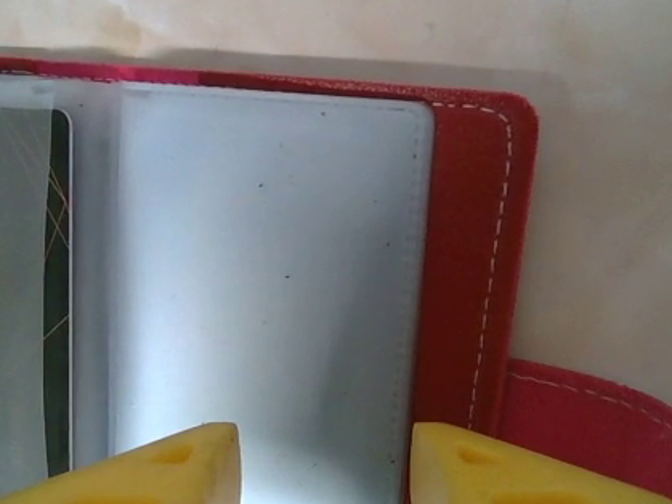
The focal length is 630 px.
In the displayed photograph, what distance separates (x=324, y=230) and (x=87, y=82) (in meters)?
0.057

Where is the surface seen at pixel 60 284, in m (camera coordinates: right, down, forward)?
(-0.054, 0.006, 0.123)

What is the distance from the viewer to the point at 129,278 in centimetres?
11.9

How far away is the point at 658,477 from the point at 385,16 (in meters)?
0.083

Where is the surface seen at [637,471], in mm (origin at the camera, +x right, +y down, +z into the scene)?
(45, 33, 97)

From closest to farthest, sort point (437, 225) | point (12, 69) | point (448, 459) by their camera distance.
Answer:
1. point (448, 459)
2. point (437, 225)
3. point (12, 69)

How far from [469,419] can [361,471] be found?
0.021 m

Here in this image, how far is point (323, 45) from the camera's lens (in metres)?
0.107

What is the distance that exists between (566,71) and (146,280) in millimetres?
81

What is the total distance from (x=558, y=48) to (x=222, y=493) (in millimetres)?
79

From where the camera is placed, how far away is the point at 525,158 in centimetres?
9.5

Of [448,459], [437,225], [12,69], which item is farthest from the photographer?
[12,69]

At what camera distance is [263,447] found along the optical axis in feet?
0.376

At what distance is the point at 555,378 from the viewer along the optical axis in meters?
0.100

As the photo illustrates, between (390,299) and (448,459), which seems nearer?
(448,459)

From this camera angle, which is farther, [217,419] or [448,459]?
[217,419]

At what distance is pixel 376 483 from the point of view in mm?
110

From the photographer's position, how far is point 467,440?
0.084 metres

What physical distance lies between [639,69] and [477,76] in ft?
0.076

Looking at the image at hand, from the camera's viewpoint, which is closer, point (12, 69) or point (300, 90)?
point (300, 90)

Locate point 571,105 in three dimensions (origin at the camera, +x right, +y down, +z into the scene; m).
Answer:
(0.035, -0.022, 0.094)

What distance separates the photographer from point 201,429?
0.088 meters

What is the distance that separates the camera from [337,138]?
10.0 centimetres
